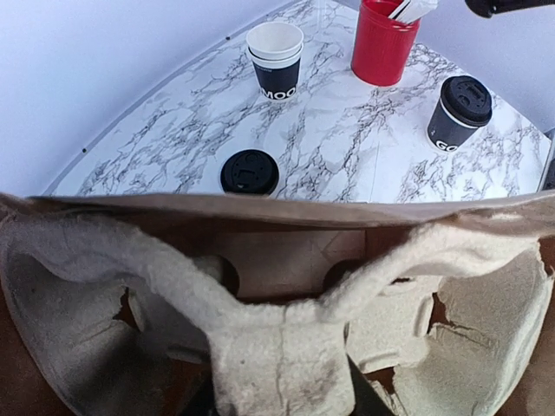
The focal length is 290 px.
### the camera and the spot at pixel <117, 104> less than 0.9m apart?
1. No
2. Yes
2. Yes

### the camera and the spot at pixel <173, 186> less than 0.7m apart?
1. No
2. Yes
2. Yes

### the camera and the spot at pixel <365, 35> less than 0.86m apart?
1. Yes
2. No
1. Yes

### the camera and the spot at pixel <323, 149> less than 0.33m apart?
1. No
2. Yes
1. No

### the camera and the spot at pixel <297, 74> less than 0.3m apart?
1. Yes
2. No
2. No

